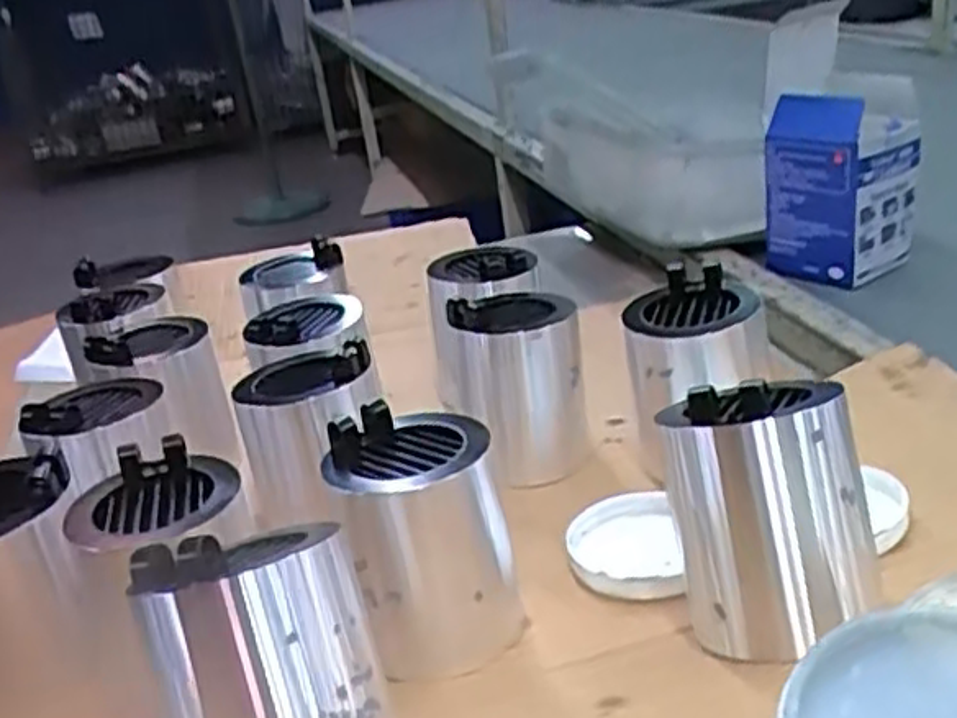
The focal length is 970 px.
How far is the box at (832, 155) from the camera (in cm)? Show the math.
Edges: (834, 23), (834, 285)
Physical size ≈ 23.6 cm
Size in pixels = 285 - 23 = 262 px
Distance from the camera = focal length * physical size / size in pixels = 970 * 23.6 / 262 = 87.4 cm
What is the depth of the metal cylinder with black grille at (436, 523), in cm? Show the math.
Edges: (377, 399), (434, 679)
Physical size ≈ 14.8 cm
Size in pixels = sqrt((434 - 377)^2 + (679 - 399)^2) = 286 px
Distance from the camera = focal length * physical size / size in pixels = 970 * 14.8 / 286 = 50.2 cm
